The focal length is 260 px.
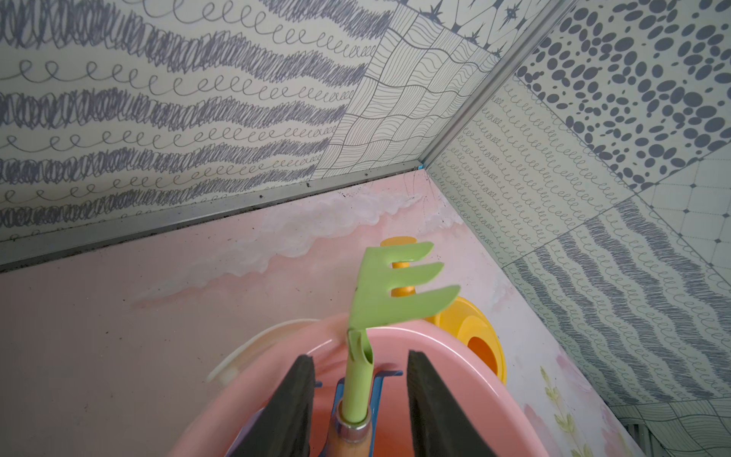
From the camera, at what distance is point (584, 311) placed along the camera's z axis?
570 mm

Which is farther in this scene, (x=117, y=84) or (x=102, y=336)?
(x=102, y=336)

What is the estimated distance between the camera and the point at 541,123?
54.5 centimetres

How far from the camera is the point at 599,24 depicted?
17.91 inches

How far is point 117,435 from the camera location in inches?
7.53

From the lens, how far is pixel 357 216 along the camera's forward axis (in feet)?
1.474

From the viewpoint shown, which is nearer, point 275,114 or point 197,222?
point 275,114

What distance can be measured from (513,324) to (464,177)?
1.153ft

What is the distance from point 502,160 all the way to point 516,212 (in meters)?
0.122

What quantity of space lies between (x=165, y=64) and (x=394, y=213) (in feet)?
1.283

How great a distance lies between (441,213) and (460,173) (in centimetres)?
15.9

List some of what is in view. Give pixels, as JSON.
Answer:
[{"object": "green rake", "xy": [374, 294]}]

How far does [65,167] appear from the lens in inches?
8.23

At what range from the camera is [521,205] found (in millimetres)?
606

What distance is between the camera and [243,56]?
0.223 metres

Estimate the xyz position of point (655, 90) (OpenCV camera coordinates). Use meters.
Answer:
(0.494, -0.206, 0.428)

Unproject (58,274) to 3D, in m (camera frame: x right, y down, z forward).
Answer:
(-0.263, 0.042, 0.222)

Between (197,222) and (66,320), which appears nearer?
(66,320)
